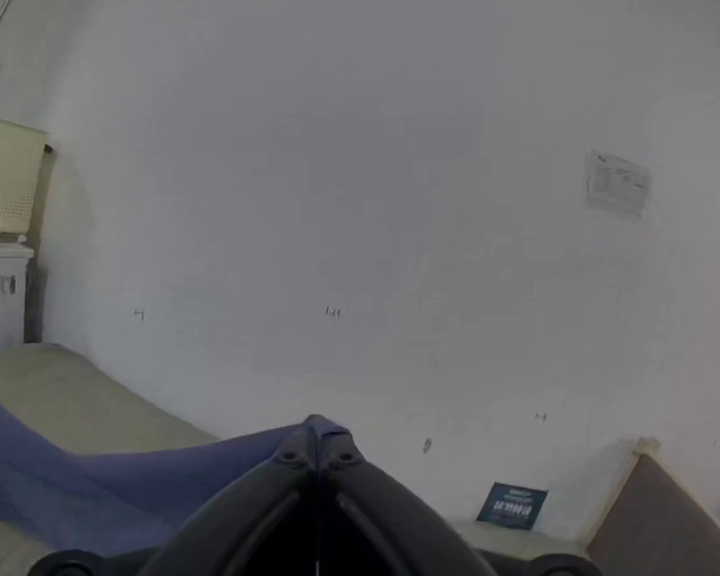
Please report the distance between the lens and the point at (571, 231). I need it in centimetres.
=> The point at (571, 231) sits about 79.5 cm away.
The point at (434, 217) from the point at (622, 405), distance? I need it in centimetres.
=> Around 73.3 cm.
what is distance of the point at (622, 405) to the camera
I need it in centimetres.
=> The depth is 77.9 cm.
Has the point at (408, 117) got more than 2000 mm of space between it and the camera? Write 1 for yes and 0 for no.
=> 0
